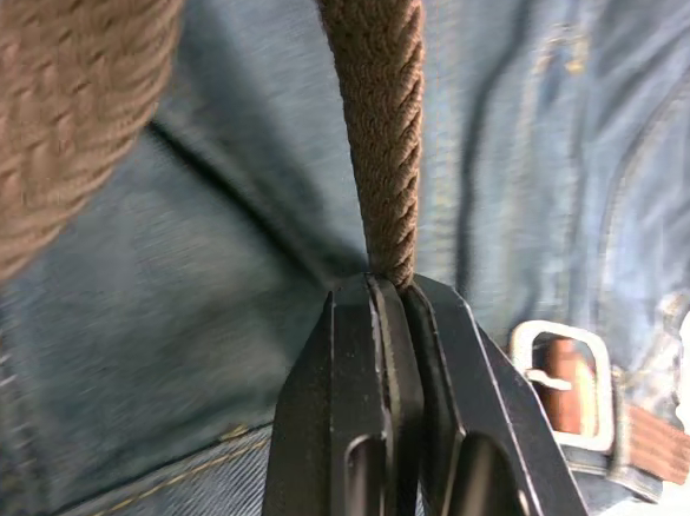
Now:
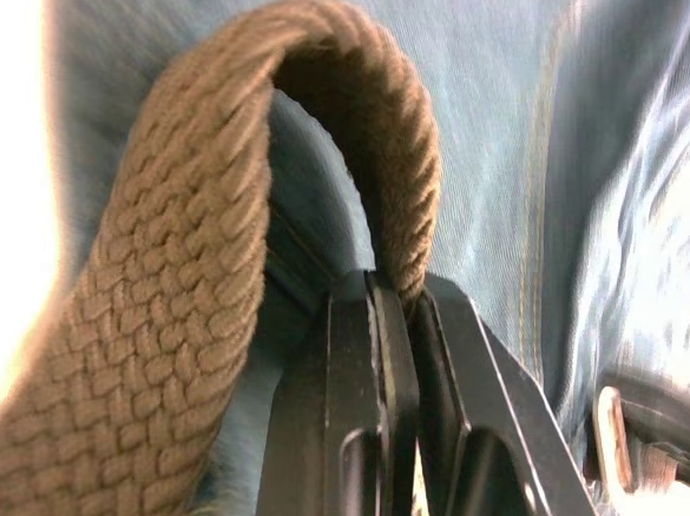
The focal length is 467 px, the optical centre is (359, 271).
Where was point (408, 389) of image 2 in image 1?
on the gripper
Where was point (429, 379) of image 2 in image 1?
on the gripper
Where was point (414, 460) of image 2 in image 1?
on the gripper
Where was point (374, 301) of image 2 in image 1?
on the gripper
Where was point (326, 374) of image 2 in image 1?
on the gripper
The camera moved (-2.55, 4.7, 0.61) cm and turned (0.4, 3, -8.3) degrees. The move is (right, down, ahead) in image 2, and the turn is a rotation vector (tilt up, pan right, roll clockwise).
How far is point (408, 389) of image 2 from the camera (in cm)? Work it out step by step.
Match in image 1: it moves with the camera, so can't triangulate
Depth by eye ≈ 6.2 cm
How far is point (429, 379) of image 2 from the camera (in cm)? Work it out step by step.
Match in image 1: it moves with the camera, so can't triangulate
Depth by eye ≈ 6.6 cm
